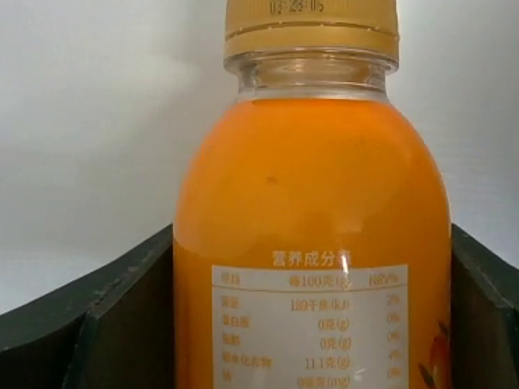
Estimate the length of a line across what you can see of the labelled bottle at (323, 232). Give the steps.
True size ≈ 5.7 cm
Opposite edges: (175, 232), (449, 232)
Size in pixels = 449 - 175 = 274 px
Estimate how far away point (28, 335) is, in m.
0.073
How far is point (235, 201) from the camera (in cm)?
10.1
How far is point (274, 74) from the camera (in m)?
0.111
